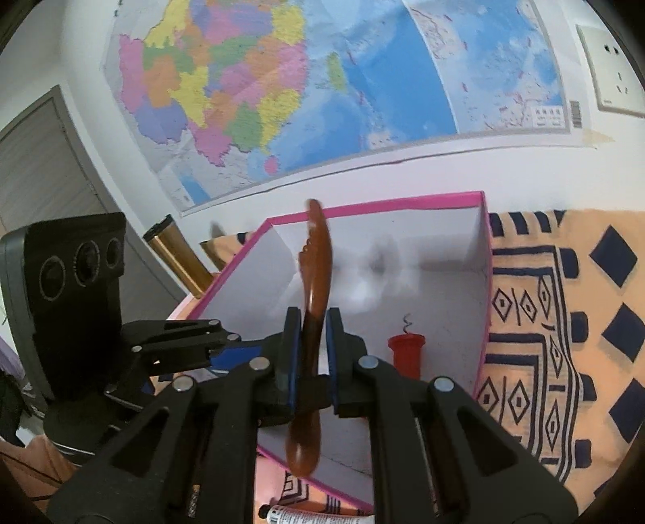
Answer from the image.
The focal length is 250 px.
(1) What distance separates the spot at pixel <156, 75> from the camera?
(a) 33.9 cm
(b) 55.9 cm
(c) 20.6 cm
Solution: a
(2) Camera-wise, the spot at pixel <178, 336> or the spot at pixel <431, 264>, which is closer?
(a) the spot at pixel <431, 264>
(b) the spot at pixel <178, 336>
Solution: b
(3) Where along the depth axis is the spot at pixel <374, 329>, counting from the camera?
(a) 26.0 cm
(b) 12.9 cm
(c) 52.5 cm
Solution: a
(4) What depth does the camera see the spot at pixel <125, 172> at?
(a) 81.6 cm
(b) 127.0 cm
Solution: a
(5) Of the spot at pixel <256, 195> and the spot at pixel <134, 228>, which is a longer way from the camera?
(a) the spot at pixel <134, 228>
(b) the spot at pixel <256, 195>
Solution: a
(6) Now find how far the spot at pixel <156, 75> is from the spot at pixel <374, 329>.
(a) 33.0 cm
(b) 61.1 cm
Solution: b
